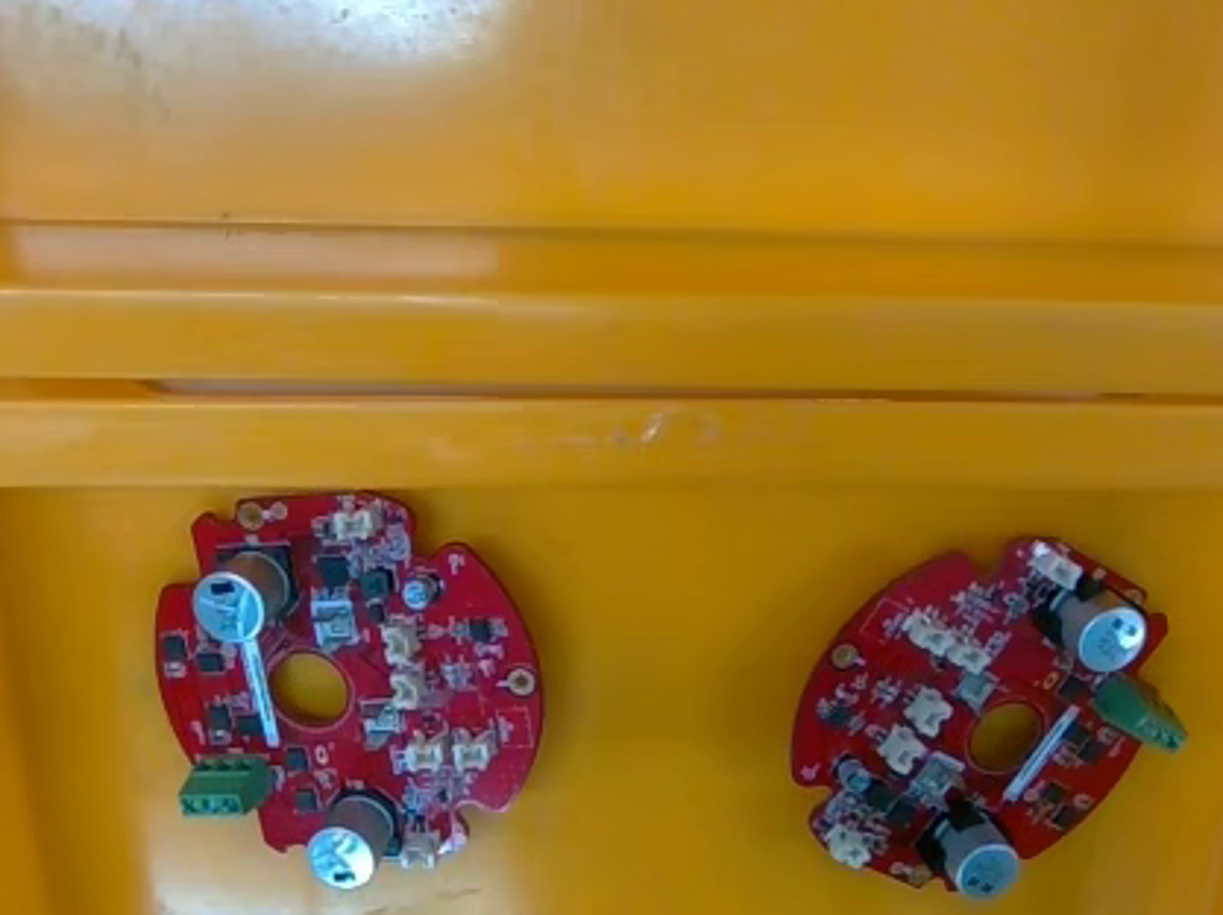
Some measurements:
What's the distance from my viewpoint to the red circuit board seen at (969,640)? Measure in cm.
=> 25.7
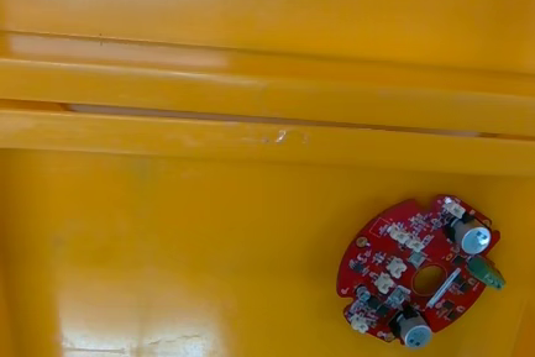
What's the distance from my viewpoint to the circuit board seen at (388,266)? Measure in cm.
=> 25.9
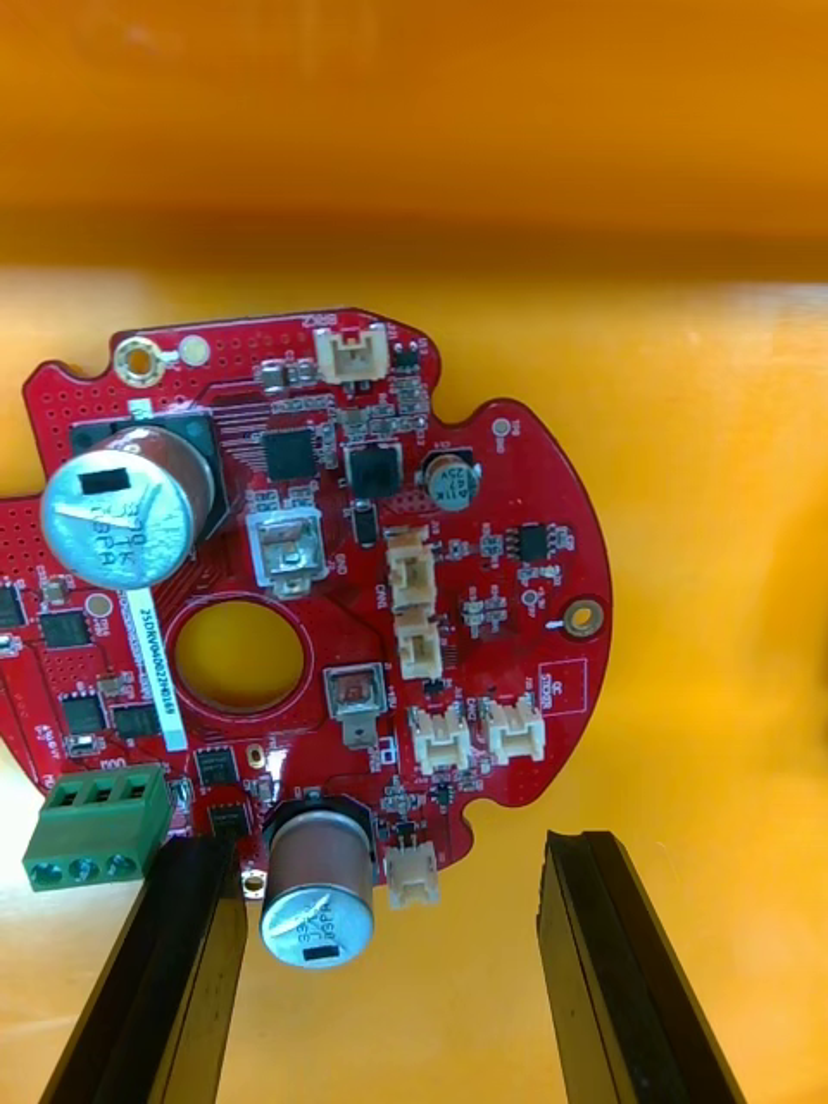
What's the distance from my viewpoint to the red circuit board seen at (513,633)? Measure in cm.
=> 9.9
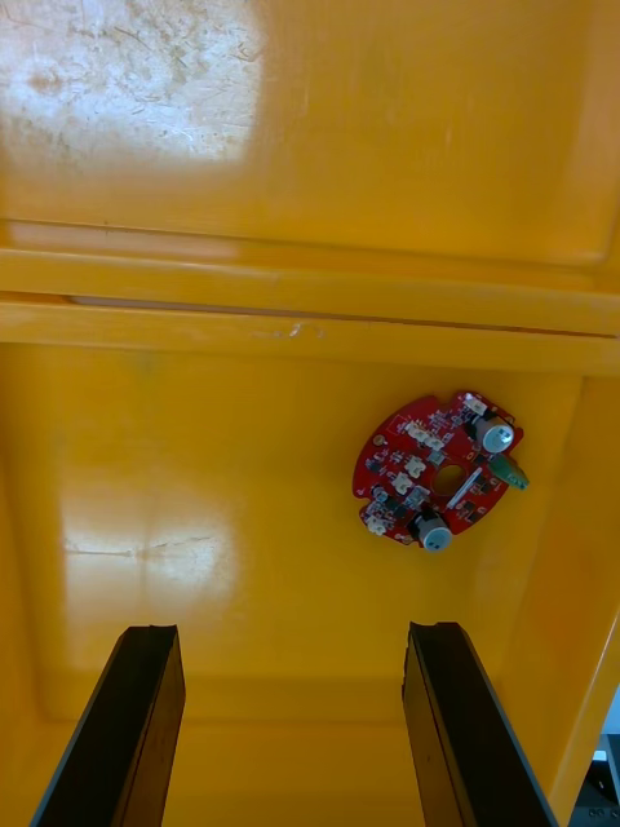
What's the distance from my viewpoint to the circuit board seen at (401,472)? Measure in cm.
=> 26.0
